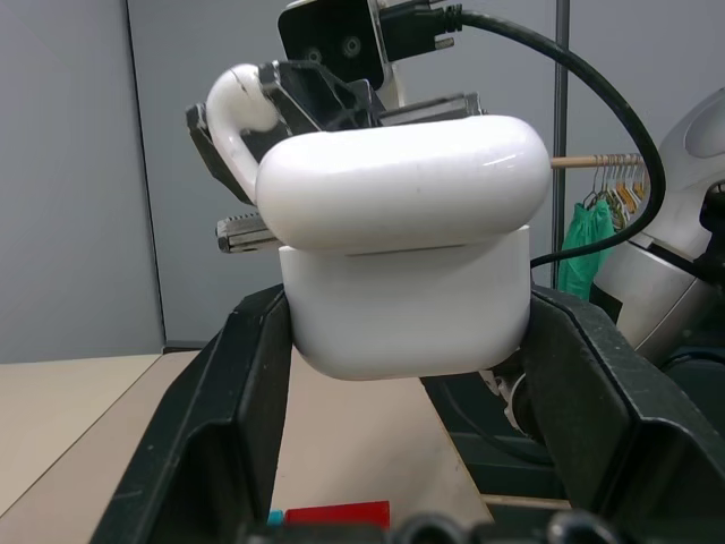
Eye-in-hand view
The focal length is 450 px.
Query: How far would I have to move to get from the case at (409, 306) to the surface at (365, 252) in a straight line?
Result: 0.6 inches
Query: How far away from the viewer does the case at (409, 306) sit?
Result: 3.4 inches
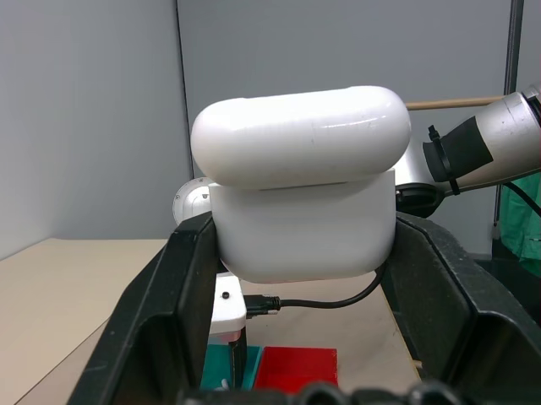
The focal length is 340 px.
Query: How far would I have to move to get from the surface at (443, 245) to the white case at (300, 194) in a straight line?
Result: 1.4 inches
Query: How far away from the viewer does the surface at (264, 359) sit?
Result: 12.2 inches
